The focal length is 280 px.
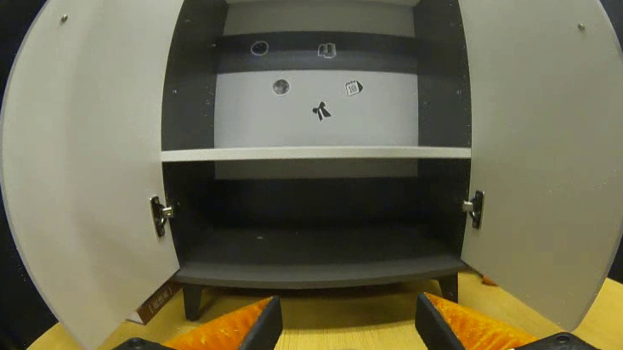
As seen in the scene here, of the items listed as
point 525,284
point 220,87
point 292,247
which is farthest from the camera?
point 220,87

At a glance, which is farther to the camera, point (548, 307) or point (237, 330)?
point (548, 307)

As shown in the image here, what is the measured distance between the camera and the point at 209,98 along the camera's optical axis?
56.3 centimetres

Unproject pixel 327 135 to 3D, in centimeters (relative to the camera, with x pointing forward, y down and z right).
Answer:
(61.8, -10.2, 3.5)

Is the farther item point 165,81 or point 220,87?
point 220,87

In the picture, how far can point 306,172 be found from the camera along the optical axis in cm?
61.3

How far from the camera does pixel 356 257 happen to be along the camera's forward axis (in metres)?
0.43

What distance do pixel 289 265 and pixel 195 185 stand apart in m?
0.24

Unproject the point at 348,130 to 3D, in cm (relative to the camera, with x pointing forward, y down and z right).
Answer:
(61.6, -11.6, 8.1)

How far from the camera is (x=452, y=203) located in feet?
1.39

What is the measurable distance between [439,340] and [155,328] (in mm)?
495

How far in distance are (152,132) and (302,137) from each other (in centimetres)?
35.6

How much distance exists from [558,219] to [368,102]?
0.50 meters

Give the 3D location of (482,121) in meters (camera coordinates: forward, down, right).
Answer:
(0.328, -0.088, 0.237)

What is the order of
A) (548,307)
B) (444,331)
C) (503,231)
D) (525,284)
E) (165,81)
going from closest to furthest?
1. (444,331)
2. (548,307)
3. (525,284)
4. (503,231)
5. (165,81)

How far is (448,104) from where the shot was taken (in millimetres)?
445

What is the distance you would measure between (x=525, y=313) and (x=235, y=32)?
3.039 ft

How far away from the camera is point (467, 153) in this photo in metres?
0.36

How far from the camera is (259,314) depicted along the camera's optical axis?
127 mm

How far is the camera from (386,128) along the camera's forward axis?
61.5cm

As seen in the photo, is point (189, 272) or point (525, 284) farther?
point (189, 272)

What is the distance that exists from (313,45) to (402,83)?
0.772ft

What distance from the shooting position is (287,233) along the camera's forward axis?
567 mm
